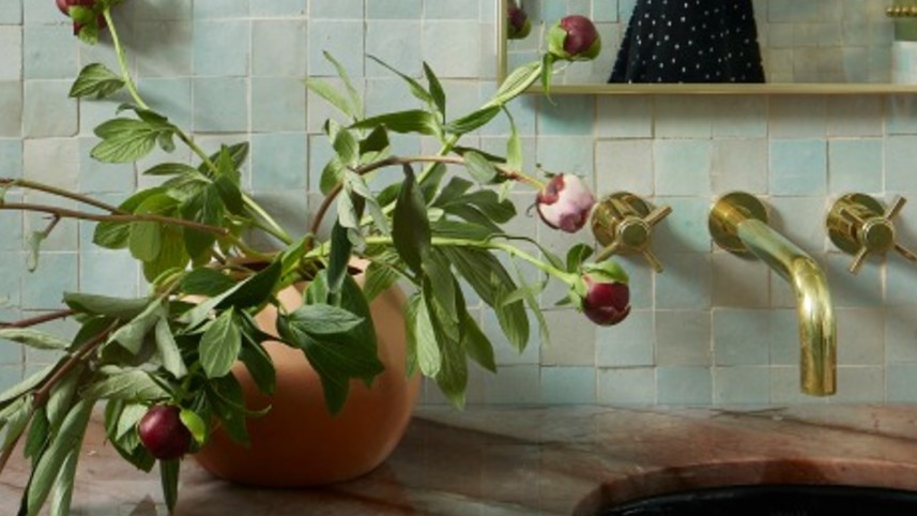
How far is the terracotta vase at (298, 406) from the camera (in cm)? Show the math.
Edge pixels: (200, 466), (418, 374)
Actual size: about 16.2 cm
Size in pixels = sqrt((418 - 200)^2 + (466 - 374)^2) = 237 px
Focal length: about 1610 px
Distance = focal length * actual size / size in pixels = 1610 * 16.2 / 237 = 110.1 cm
